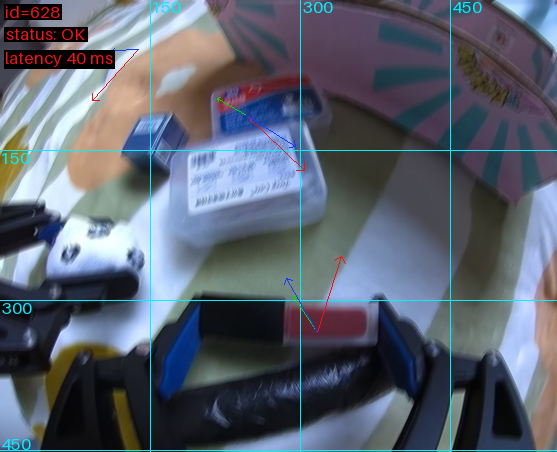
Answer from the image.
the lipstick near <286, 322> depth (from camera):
0.100 meters
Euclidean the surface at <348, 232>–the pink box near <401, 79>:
0.107 meters
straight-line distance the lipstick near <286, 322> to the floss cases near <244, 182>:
0.071 meters
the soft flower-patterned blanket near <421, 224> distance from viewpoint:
0.128 meters
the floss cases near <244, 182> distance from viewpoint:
0.118 meters
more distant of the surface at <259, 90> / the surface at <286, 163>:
The surface at <259, 90>
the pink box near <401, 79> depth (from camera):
0.113 meters
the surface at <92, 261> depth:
0.095 meters
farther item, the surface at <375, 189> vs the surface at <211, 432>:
The surface at <375, 189>
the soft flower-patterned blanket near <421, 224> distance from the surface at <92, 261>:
0.191 meters
